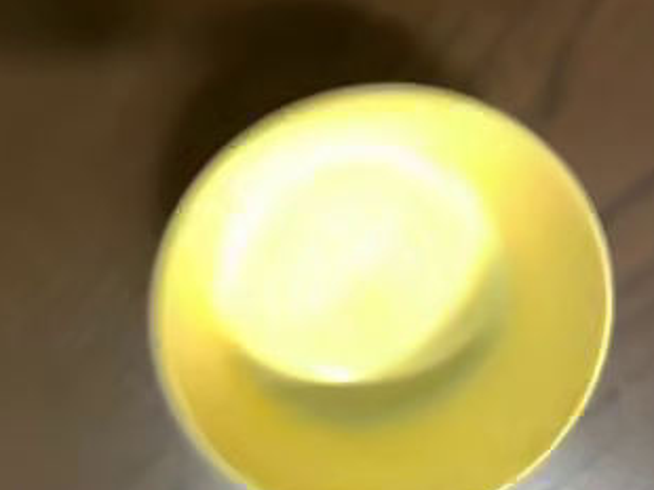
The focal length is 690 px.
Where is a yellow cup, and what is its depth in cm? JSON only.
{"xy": [380, 309], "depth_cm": 22.0}
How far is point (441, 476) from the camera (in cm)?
20.4
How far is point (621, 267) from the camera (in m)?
0.21
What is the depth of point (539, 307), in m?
0.20
